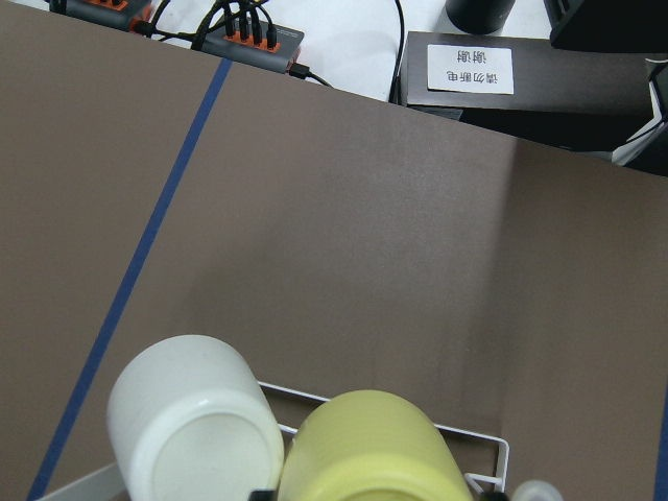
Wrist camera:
The distance between the lens and the spot at (596, 297) is 35.9 centimetres.
The distance between the lens and the spot at (433, 60) is 45.3 centimetres.
The distance between the lens and the spot at (342, 138) is 39.2 centimetres.
The distance between the lens and the spot at (82, 464) is 32.3 centimetres.
The distance between the lens and the spot at (281, 173) is 38.3 centimetres.
